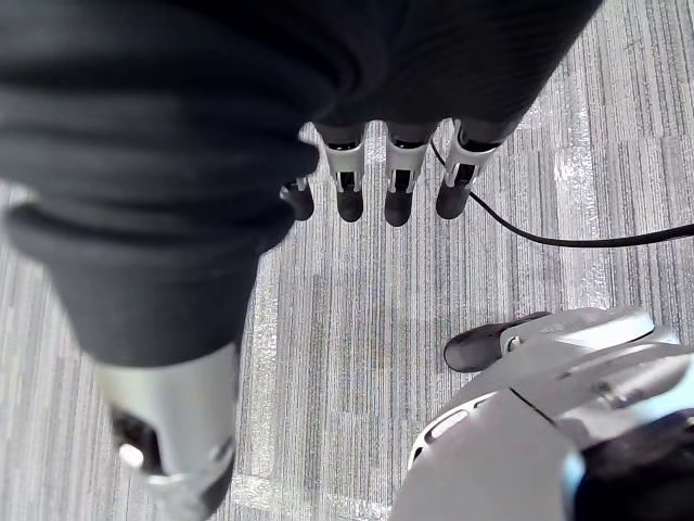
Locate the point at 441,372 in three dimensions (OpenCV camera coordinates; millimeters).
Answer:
(181, 174, 572)

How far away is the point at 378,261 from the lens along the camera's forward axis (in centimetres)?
62.3

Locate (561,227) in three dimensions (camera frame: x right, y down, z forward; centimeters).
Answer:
(38.2, -7.9, 56.1)

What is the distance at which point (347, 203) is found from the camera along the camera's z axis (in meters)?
0.18

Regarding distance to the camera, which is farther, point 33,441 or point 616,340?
point 33,441

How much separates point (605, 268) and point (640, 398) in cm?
57.0

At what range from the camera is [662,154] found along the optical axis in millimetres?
538

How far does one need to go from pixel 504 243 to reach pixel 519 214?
59mm

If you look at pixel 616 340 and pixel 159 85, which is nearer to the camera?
pixel 159 85

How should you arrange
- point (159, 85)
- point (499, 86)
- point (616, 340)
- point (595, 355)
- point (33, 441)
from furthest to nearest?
point (33, 441), point (616, 340), point (595, 355), point (499, 86), point (159, 85)

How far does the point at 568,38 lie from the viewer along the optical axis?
0.203 feet

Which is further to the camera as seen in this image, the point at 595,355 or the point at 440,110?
the point at 595,355

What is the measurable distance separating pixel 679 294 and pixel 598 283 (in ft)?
0.38

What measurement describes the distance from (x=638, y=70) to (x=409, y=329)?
607 mm

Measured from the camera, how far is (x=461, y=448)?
0.11 meters

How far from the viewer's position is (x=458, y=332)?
57.4cm

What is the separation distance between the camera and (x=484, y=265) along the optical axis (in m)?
0.58

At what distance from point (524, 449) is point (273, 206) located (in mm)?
99

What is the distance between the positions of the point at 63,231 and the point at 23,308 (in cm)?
116.6

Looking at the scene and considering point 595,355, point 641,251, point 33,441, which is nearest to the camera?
point 595,355

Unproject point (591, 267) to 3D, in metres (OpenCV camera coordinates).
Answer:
(0.422, -0.010, 0.544)

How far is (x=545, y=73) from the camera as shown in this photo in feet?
0.23

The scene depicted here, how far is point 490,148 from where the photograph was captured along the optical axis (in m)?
0.12
